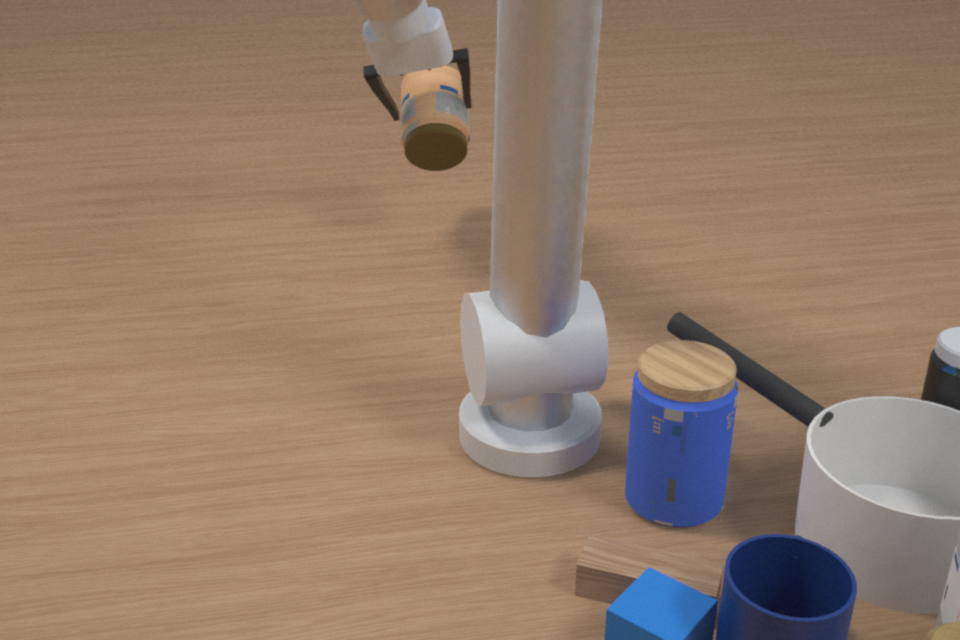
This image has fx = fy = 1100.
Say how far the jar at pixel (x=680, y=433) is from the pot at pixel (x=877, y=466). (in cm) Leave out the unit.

21.7

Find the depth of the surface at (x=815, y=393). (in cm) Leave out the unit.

114.4

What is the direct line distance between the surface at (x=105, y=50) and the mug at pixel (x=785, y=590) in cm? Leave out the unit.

203.5

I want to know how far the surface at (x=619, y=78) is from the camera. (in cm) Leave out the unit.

217.2

